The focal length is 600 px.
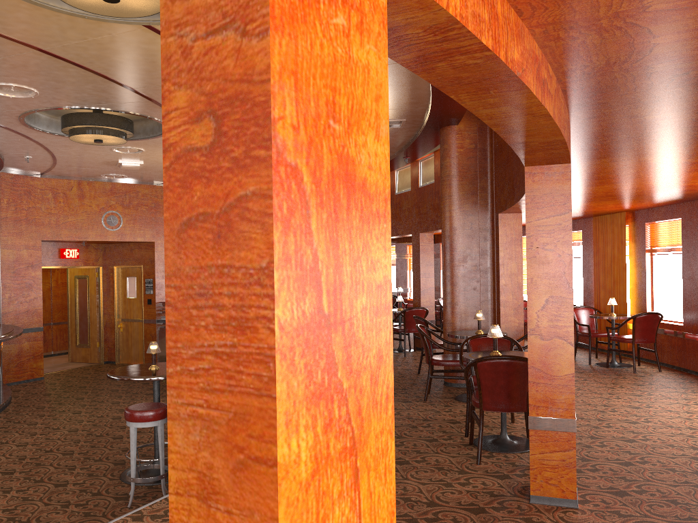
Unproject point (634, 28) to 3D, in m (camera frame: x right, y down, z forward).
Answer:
(0.97, -0.82, 2.06)

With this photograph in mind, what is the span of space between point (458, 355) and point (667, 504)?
10.8 feet

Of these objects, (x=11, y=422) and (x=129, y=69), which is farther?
(x=11, y=422)

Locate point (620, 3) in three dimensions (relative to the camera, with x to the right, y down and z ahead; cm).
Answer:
(84, -82, 186)

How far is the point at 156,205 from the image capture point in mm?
11819

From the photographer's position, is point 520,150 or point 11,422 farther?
point 11,422

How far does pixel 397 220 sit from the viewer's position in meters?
11.4

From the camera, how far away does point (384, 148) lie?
3.86 ft

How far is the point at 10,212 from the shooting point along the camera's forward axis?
33.3 ft

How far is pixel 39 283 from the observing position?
10.6 meters

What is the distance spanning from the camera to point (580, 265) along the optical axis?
10.7 m

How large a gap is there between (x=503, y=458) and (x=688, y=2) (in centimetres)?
350

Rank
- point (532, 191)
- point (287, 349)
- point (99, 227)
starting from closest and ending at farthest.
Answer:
point (287, 349)
point (532, 191)
point (99, 227)

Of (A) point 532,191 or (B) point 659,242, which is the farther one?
(B) point 659,242

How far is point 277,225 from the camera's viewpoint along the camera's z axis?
920 millimetres

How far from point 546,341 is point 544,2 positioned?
2272 mm

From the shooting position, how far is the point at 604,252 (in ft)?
32.2

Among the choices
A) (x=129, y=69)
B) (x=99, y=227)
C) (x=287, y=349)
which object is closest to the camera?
(x=287, y=349)

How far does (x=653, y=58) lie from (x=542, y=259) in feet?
4.89

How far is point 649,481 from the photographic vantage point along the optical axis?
401 cm

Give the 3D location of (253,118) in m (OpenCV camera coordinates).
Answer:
(-0.15, -0.23, 0.94)

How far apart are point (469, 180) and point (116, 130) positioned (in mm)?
4202

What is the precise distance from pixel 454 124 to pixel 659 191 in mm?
2408
